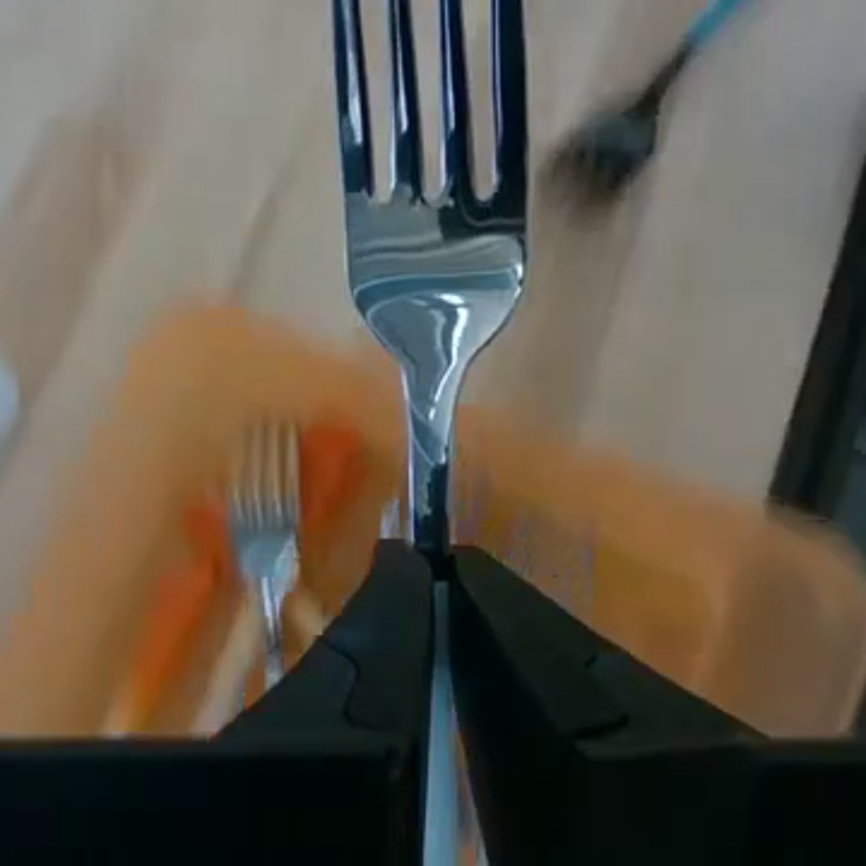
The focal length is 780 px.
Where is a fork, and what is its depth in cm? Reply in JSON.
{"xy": [268, 465], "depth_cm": 25.1}
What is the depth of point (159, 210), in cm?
27.0
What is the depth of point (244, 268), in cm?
26.5
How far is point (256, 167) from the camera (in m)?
0.27
